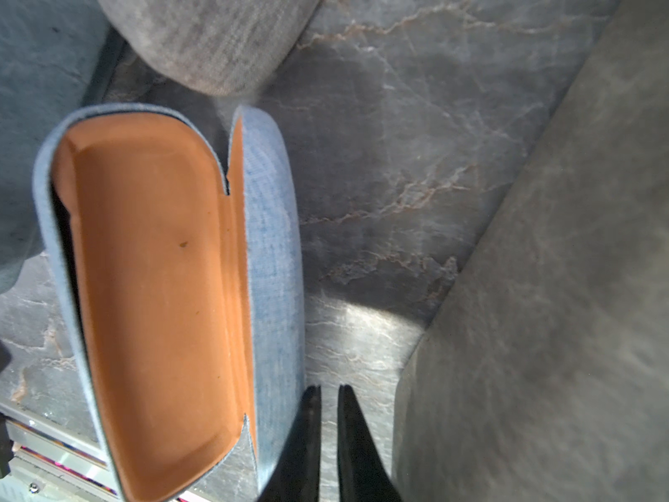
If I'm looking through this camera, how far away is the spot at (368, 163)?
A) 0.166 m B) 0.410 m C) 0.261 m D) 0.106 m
D) 0.106 m

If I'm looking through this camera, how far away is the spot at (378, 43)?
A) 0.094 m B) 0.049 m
A) 0.094 m

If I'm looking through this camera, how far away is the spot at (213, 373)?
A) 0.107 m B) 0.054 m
A) 0.107 m

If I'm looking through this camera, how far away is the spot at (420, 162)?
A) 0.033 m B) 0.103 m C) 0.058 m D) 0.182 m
B) 0.103 m

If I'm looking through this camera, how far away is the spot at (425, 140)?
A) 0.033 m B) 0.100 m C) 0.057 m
B) 0.100 m

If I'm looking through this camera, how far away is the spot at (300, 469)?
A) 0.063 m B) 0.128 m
A) 0.063 m

